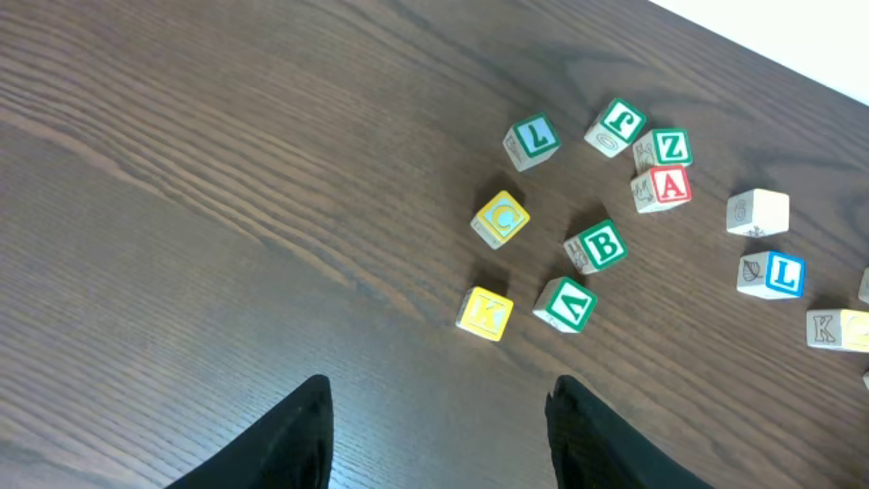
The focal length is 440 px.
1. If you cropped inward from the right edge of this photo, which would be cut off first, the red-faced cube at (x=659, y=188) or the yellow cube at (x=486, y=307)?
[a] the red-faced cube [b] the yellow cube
a
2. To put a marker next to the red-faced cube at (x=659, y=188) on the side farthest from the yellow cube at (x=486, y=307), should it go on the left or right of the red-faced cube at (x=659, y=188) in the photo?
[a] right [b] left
a
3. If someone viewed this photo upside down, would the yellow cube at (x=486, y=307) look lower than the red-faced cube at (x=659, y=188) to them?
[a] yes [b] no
b
